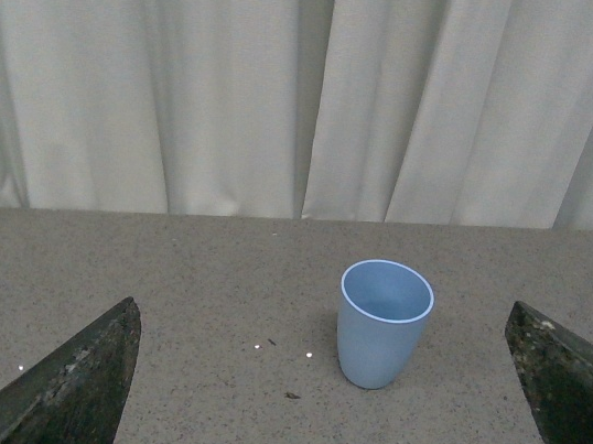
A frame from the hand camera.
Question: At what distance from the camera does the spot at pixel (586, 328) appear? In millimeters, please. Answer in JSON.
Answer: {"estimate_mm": 511}

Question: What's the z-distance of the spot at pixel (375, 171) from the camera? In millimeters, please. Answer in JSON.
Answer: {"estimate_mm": 637}

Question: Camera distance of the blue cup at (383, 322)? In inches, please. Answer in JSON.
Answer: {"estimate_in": 14}

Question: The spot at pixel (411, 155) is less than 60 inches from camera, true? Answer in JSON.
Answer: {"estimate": true}

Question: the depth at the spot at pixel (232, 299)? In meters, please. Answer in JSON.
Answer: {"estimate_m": 0.50}

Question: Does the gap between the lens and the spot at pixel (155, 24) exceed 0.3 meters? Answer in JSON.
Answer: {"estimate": true}

